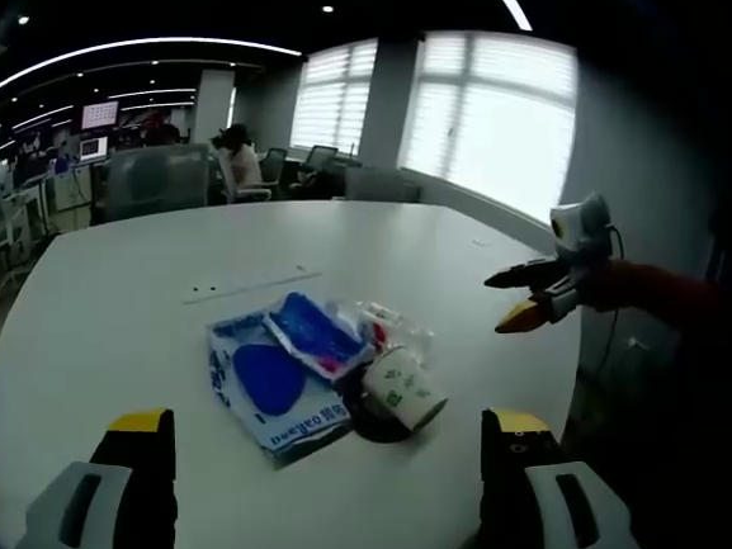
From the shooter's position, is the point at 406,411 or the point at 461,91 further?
the point at 461,91

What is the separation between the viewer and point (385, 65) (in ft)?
9.421

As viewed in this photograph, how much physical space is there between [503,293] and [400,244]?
0.362 meters

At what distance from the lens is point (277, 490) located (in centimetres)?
18.5

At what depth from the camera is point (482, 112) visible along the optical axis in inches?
85.14

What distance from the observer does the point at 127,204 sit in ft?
2.418

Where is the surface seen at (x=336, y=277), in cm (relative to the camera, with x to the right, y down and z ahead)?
(-6.3, 0.6, 58.3)

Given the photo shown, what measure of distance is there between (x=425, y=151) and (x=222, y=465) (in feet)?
10.404

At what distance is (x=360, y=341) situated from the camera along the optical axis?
34.3 cm

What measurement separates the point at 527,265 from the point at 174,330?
0.520 meters

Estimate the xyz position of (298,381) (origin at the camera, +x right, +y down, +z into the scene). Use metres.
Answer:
(-0.081, 0.130, 0.304)

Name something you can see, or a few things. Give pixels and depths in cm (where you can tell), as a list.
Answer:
- clear water bottle [393, 323]
- paper cup [404, 392]: 27.4 cm
- blue tissue pack [317, 334]: 35.3 cm
- white table [137, 296]: 36.4 cm
- black cable [376, 427]
- flat white-and-blue pack [267, 391]: 28.0 cm

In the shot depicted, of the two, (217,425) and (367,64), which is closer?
(217,425)

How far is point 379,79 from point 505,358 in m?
3.808

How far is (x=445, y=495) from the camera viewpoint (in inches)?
8.26

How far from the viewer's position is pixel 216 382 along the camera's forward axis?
0.894 feet

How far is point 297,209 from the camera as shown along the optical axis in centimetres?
99.4

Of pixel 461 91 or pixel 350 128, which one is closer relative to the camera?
pixel 461 91
